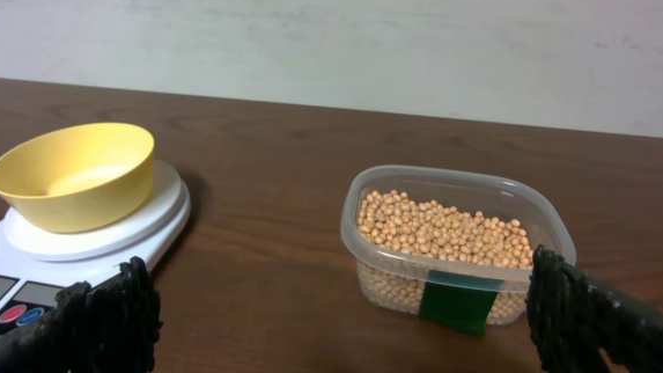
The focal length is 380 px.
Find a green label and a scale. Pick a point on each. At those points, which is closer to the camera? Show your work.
Green label: at (455, 305), depth ≈ 25.8 cm
Scale: at (28, 262), depth ≈ 29.2 cm
Depths: 25.8 < 29.2
Closer to the camera: green label
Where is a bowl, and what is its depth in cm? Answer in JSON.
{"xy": [72, 177], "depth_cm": 34.5}
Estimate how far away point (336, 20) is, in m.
0.556
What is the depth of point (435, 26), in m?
0.540
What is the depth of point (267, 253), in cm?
33.8
